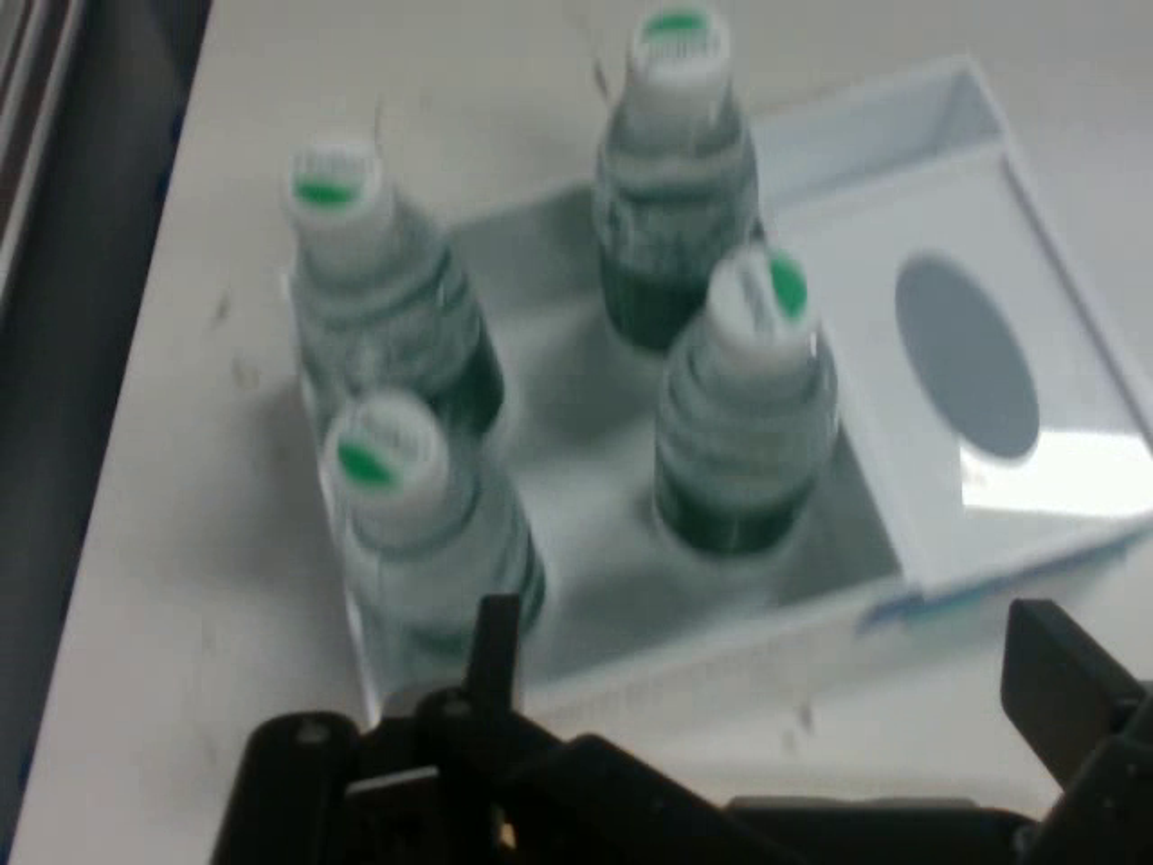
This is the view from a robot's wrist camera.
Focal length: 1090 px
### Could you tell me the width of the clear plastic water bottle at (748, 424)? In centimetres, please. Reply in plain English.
To fit around the clear plastic water bottle at (748, 424), the fingers should spread 5.6 cm.

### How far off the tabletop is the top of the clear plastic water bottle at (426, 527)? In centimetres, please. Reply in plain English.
Measured up from the tabletop, the highest point of the clear plastic water bottle at (426, 527) is at 19.1 cm.

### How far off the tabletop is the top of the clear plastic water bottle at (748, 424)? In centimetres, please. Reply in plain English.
Measured up from the tabletop, the highest point of the clear plastic water bottle at (748, 424) is at 19.1 cm.

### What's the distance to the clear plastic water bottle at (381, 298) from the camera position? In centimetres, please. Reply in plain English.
The scene depth at the clear plastic water bottle at (381, 298) is 35.7 cm.

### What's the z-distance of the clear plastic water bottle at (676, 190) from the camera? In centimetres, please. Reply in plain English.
Seen from the camera, the clear plastic water bottle at (676, 190) lies at a depth of 36.7 cm.

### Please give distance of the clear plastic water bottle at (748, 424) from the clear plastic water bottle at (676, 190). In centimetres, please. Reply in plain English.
The clear plastic water bottle at (676, 190) lies at a distance from the clear plastic water bottle at (748, 424) of about 9.2 cm.

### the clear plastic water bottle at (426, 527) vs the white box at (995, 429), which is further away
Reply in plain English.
Comparing the white box at (995, 429) and the clear plastic water bottle at (426, 527), the more distant object is the white box.

